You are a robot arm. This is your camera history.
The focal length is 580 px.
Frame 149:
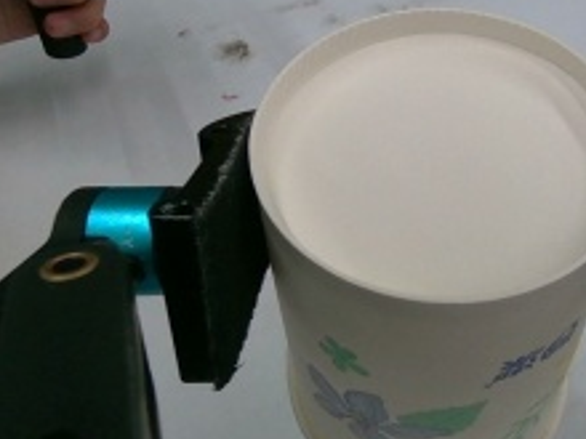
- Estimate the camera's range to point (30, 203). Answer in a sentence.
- I'd say 33.1 cm.
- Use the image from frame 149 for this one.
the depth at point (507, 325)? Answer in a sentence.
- The depth is 7.4 cm.
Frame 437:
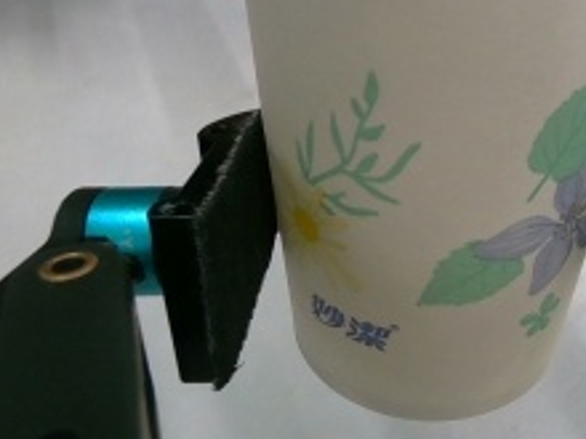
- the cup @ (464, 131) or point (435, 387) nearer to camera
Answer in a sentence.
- The nearer one is the cup @ (464, 131).
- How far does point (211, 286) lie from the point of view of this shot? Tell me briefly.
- Maybe 7.2 cm.
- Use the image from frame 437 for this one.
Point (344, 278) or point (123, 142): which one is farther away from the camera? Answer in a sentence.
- Point (123, 142) lies farther out.
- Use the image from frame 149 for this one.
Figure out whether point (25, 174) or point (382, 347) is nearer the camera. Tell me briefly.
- Point (382, 347), I think.
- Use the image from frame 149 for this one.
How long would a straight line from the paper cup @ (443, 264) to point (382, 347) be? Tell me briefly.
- 1.5 cm or so.
